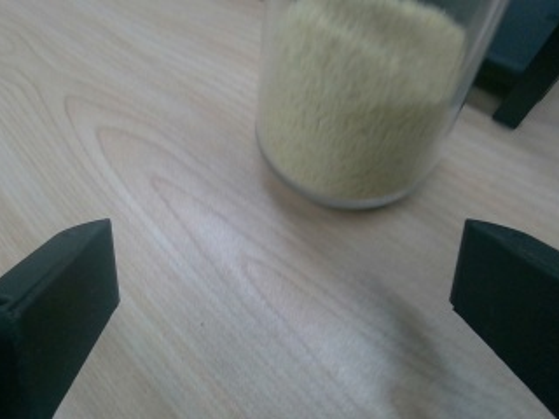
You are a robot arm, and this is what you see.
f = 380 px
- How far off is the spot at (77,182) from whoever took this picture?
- 15.6cm
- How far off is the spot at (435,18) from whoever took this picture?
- 9.6cm
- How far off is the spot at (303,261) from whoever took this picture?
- 14.1cm
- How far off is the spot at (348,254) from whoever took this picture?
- 14.3cm
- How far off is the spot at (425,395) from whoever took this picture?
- 11.9cm
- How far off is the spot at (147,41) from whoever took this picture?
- 20.7cm
